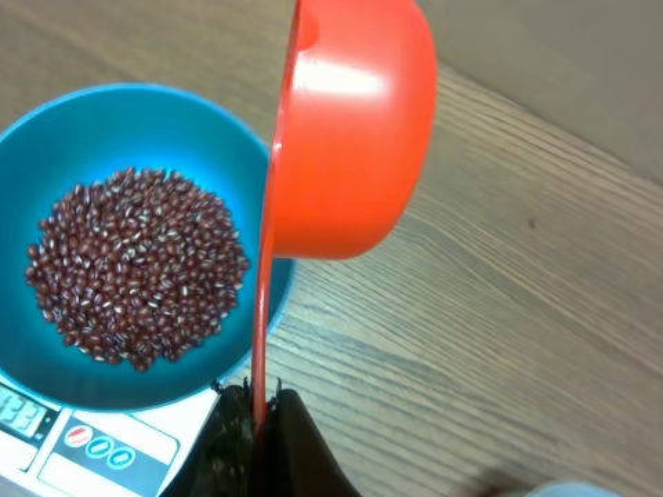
Please state the horizontal and vertical adjustment that aligns the gripper's axis with the blue bowl located at 115,126. Measure in m.
Answer:
Left: 0.093 metres, then up: 0.027 metres
Up or down, in the image from the gripper's camera, to point the fingers at the scale located at 65,450?
Answer:
Down
How far left/right must the TCP travel to sit in line with the scale located at 65,450 (m)?
Answer:
Left: 0.124 metres
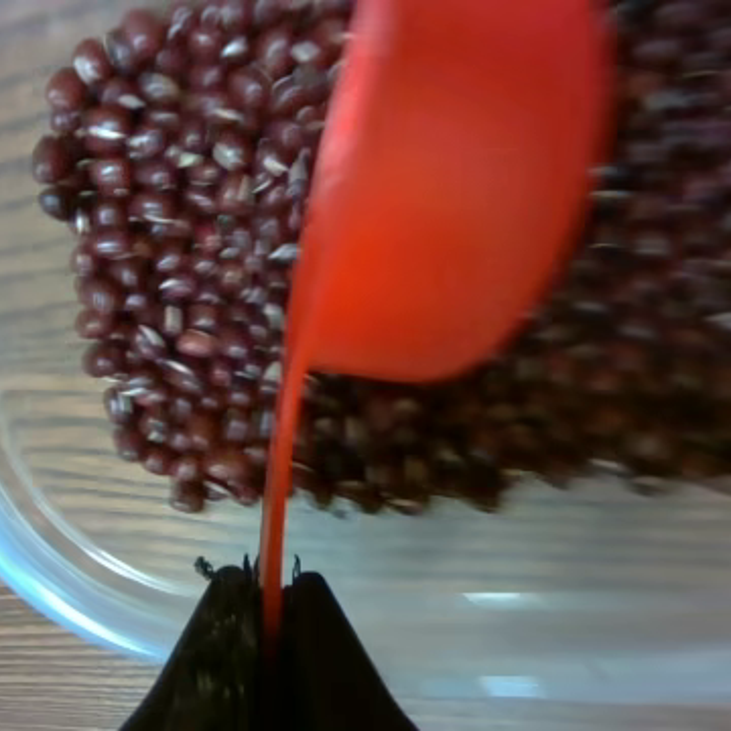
How far left/right must the TCP travel to sit in line with the bowl located at 606,595 (m)?
Answer:
Right: 0.082 metres
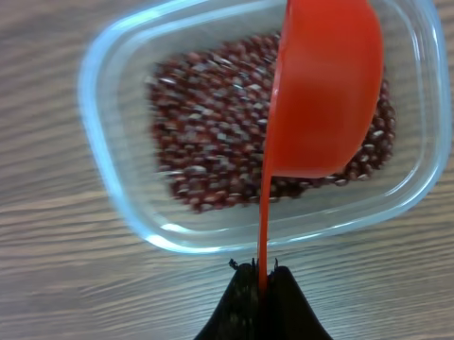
How far left/right must the TCP travel to sit in line with the bowl located at 181,26 (m)?
Answer:
Left: 0.058 metres
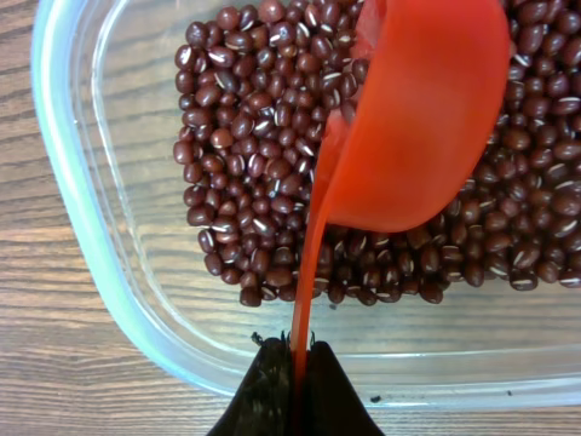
How far left/right must the TCP travel to sit in line with the bowl located at 553,345 (m)?
Answer:
Right: 0.107 metres
